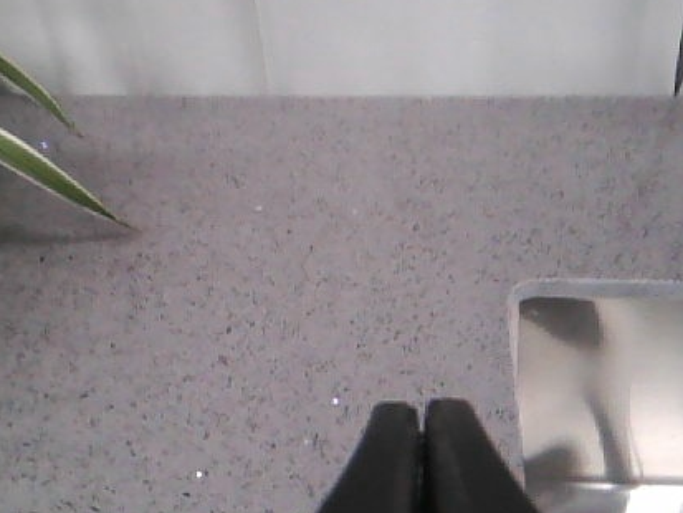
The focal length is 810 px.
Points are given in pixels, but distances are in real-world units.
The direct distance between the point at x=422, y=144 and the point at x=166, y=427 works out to 246 mm.
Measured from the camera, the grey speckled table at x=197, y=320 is 435 mm away.
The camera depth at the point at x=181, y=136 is 549 mm.
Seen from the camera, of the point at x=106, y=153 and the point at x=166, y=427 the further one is the point at x=106, y=153.
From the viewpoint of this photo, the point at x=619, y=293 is 441 mm away.
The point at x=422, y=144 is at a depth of 529 mm.
